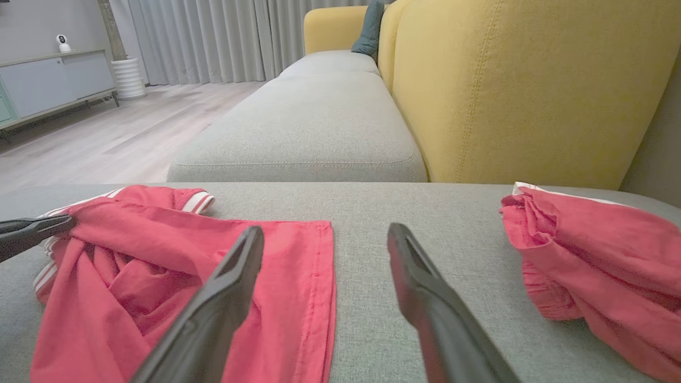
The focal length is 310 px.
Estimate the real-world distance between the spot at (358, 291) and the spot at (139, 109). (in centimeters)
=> Approximately 308.3 centimeters.
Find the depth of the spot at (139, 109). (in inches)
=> Approximately 103.4 inches.
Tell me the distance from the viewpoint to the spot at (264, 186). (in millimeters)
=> Approximately 433 millimeters.
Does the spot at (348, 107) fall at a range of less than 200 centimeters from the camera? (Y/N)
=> Y.
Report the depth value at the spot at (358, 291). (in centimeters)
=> Approximately 24.3 centimeters.
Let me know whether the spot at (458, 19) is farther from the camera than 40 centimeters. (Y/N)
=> Y.
